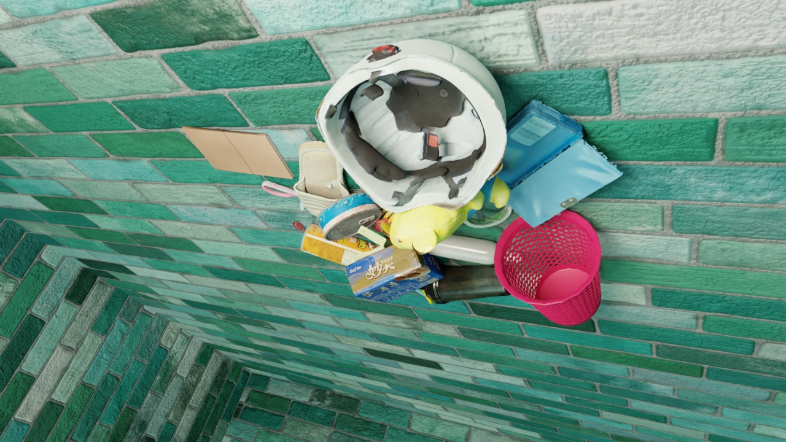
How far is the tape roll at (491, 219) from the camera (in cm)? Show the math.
Edge pixels: (466, 225), (512, 209)
Physical span across the line of sight ≈ 9.0 cm
Span in the image = √((512 - 466)² + (225 - 209)²) = 49 px
Focal length ≈ 560 px
Depth = focal length × physical span / span in the image = 560 × 9.0 / 49 = 102.9 cm
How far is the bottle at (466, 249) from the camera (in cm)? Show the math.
Edge pixels: (430, 251), (494, 262)
Physical span across the line of sight ≈ 13.6 cm
Span in the image = √((494 - 430)² + (262 - 251)²) = 65 px
Depth = focal length × physical span / span in the image = 560 × 13.6 / 65 = 117.2 cm
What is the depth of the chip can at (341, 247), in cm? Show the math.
Edge pixels: (307, 226), (379, 249)
Physical span across the line of sight ≈ 18.6 cm
Span in the image = √((379 - 307)² + (249 - 226)²) = 76 px
Depth = focal length × physical span / span in the image = 560 × 18.6 / 76 = 137.1 cm
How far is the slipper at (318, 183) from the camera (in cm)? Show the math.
Edge pixels: (299, 146), (336, 201)
Physical span across the line of sight ≈ 13.5 cm
Span in the image = √((336 - 299)² + (201 - 146)²) = 66 px
Depth = focal length × physical span / span in the image = 560 × 13.5 / 66 = 114.5 cm
